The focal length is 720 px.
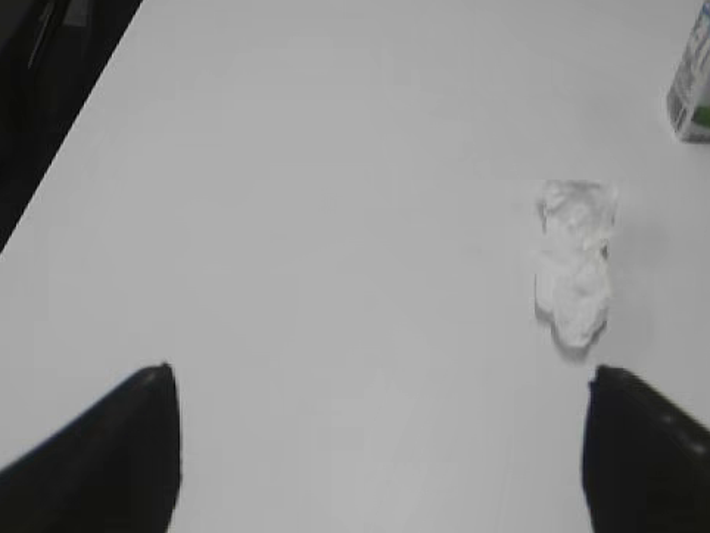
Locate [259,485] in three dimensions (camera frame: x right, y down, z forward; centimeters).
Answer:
(-4.3, 10.0, 34.0)

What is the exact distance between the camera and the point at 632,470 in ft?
0.328

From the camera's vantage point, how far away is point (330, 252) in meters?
0.406

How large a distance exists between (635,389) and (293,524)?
0.826 ft

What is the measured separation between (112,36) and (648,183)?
521mm

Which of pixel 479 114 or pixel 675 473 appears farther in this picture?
pixel 479 114

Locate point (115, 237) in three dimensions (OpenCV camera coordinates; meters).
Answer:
(-0.138, -0.017, 0.419)

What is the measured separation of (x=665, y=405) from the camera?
0.103 m

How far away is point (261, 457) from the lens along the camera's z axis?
347 mm

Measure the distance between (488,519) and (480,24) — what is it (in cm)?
33.3

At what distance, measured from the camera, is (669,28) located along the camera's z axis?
489mm

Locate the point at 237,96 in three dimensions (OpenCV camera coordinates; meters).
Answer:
(-0.077, -0.113, 0.475)

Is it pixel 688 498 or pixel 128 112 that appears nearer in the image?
pixel 688 498

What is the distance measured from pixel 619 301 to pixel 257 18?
31.9 centimetres

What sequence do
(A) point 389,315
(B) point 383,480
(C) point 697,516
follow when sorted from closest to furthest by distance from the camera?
(C) point 697,516 < (B) point 383,480 < (A) point 389,315

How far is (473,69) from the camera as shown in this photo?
0.477 meters

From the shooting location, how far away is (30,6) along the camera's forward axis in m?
0.582

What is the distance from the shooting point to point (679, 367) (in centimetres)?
35.8

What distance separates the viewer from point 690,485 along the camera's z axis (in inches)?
3.35

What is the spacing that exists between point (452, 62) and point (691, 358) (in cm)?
24.1

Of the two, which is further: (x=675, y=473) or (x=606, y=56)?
(x=606, y=56)

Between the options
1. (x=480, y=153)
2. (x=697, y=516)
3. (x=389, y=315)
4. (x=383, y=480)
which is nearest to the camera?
(x=697, y=516)

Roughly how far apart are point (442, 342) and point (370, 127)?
0.155 meters
